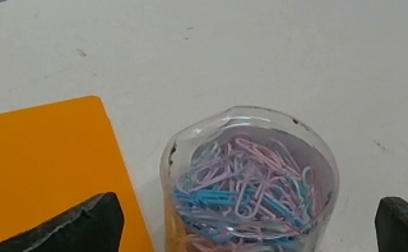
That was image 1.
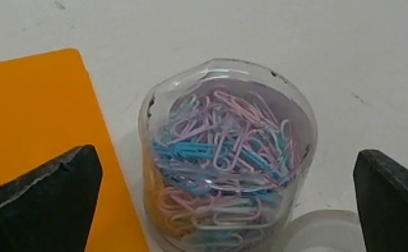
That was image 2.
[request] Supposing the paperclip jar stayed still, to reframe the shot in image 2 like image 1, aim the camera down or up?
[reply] up
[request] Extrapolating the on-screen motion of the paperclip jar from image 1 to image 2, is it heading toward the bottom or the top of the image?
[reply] the top
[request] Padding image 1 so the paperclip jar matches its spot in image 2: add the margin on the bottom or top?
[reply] bottom
